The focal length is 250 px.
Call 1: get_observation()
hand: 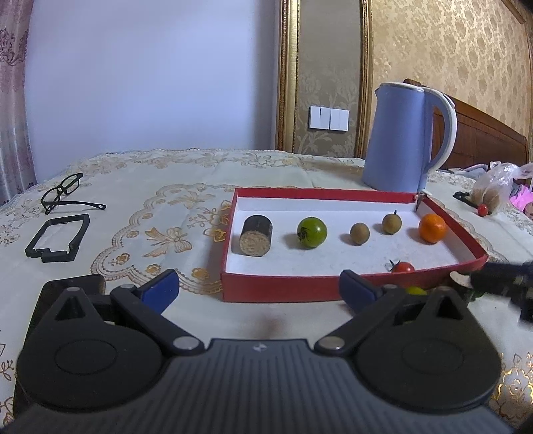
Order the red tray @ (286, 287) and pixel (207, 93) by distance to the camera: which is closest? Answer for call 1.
red tray @ (286, 287)
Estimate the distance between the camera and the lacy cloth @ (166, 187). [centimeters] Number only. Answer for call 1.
45.6
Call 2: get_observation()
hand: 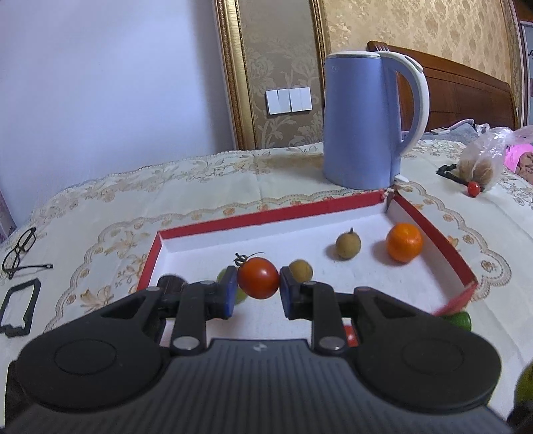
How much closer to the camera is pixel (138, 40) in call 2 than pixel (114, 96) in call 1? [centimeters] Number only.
15.2
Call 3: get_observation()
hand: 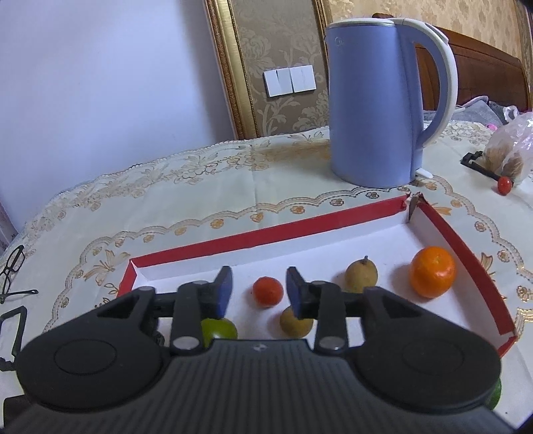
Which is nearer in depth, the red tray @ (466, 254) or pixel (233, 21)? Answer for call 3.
red tray @ (466, 254)
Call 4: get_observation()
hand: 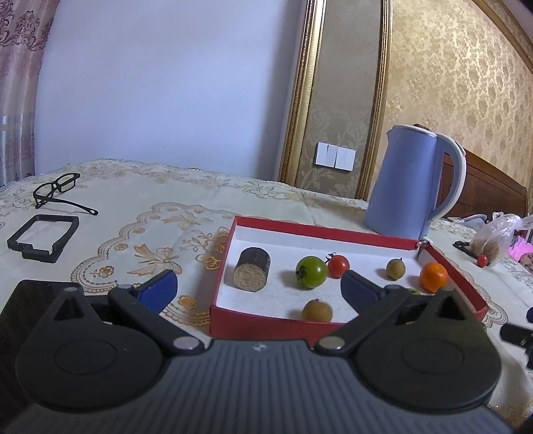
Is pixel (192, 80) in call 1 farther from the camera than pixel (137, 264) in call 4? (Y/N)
Y
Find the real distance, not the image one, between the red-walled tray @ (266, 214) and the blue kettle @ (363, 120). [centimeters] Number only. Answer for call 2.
21.8
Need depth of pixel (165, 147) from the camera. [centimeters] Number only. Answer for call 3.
86.6
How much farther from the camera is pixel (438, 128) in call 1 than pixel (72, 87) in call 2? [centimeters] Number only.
27.9
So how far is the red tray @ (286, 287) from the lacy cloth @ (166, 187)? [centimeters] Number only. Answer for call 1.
34.5
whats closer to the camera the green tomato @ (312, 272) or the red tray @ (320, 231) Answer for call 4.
green tomato
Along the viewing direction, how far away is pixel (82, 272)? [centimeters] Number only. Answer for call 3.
28.8
